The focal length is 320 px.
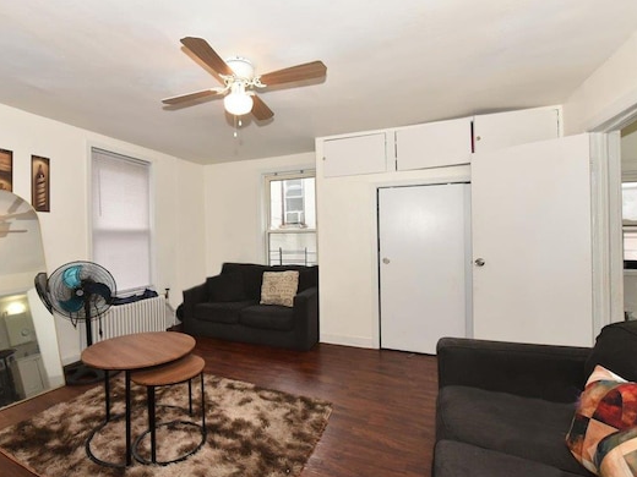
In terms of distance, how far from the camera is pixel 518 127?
307 centimetres

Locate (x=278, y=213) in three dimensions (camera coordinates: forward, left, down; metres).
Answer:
(4.57, 0.60, -0.36)

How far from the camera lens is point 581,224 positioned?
2.52m

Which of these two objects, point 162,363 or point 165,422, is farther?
point 165,422

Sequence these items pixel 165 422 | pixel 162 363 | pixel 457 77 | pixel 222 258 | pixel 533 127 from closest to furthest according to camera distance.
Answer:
pixel 162 363 < pixel 165 422 < pixel 457 77 < pixel 533 127 < pixel 222 258

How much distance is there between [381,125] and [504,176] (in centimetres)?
127

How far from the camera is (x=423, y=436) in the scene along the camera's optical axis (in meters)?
2.02

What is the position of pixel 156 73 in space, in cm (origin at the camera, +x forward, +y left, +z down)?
(207, 111, -111)

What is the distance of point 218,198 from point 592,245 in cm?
424

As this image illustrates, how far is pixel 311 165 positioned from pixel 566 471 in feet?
12.2

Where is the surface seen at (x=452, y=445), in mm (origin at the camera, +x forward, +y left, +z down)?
(1254, -496, 783)

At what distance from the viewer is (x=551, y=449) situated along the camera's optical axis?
125cm

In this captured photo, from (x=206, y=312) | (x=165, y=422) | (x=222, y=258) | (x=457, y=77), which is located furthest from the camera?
(x=222, y=258)

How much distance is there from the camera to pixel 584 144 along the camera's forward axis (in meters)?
2.49

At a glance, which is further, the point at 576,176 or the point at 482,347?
the point at 576,176

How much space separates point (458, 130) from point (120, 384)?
3.85m

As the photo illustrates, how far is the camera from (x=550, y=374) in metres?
1.68

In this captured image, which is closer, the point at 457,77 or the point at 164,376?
the point at 164,376

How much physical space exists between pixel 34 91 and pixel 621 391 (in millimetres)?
3710

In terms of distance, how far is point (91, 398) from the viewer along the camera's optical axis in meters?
2.30

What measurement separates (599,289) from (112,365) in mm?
3247

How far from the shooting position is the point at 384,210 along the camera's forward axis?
141 inches

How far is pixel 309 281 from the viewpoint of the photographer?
3994 mm
